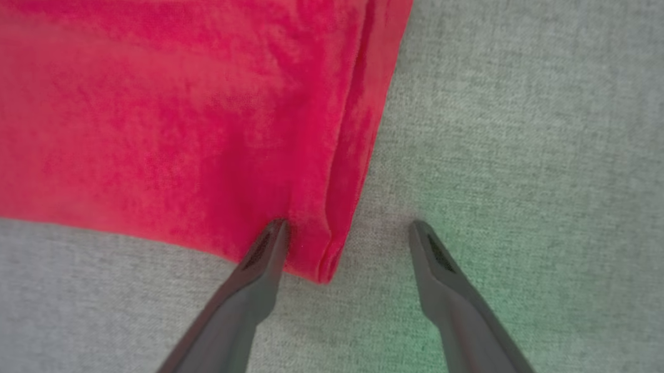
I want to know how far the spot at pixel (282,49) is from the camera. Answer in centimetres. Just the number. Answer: 8.9
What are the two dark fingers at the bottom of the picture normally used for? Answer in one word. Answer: Gripping
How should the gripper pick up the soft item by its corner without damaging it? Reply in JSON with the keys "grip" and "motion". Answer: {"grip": "pinch the folded corner gently between both fingers", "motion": "lift slowly so it doesn't slip or snag"}
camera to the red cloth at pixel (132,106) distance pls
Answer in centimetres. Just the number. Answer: 9.4
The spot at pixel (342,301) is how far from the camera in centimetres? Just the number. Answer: 10.3
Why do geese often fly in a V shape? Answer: Flying in a V lets each goose save energy by using the rising air from the bird ahead.
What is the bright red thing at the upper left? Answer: A folded piece of fabric
